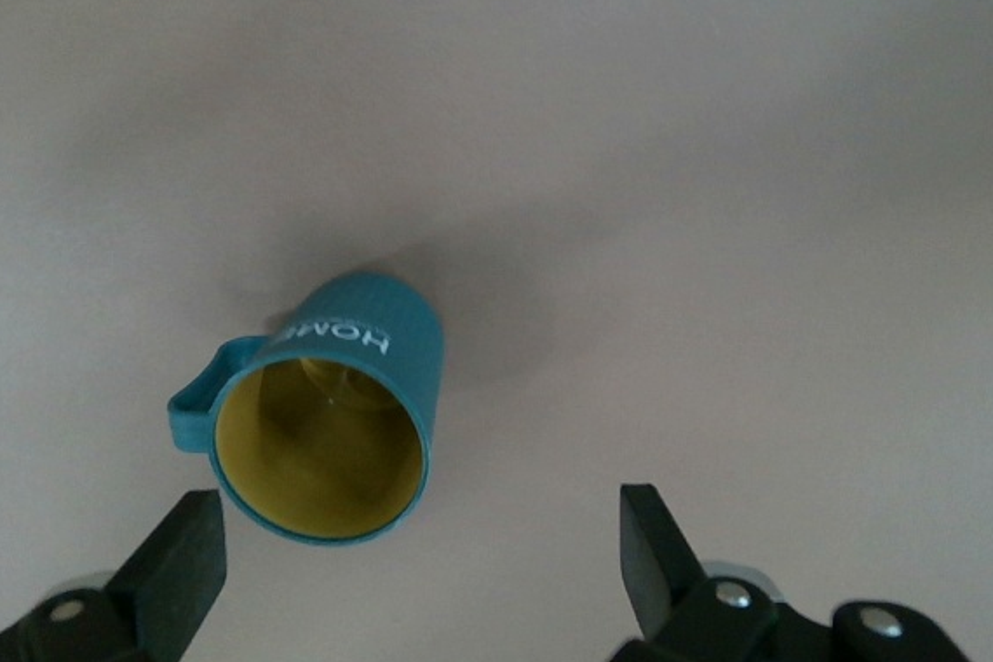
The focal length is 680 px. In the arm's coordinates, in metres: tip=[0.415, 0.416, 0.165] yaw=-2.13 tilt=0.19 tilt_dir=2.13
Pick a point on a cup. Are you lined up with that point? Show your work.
Cup: at (310, 417)
Spot straight below the gripper: (469, 282)
Offset right in the image ≈ -0.073 m
Offset up in the image ≈ -0.057 m
Image right, in the arm's axes = (cos(yaw), sin(yaw)) = (cos(-2.13), sin(-2.13)) = (-0.531, -0.848)
Image up, in the arm's axes = (-sin(yaw), cos(yaw)) = (0.848, -0.531)
Move = offset right × image right + offset up × image up = -0.073 × (-0.531, -0.848) + (-0.057) × (0.848, -0.531) = (-0.010, 0.092) m
New position = tip + move = (0.415, 0.416) + (-0.010, 0.092) = (0.405, 0.508) m
Length of the move = √((-0.010)² + 0.092²) = 0.093 m
Lined up (within 0.02 m)? 0.093 ≥ 0.02, so no
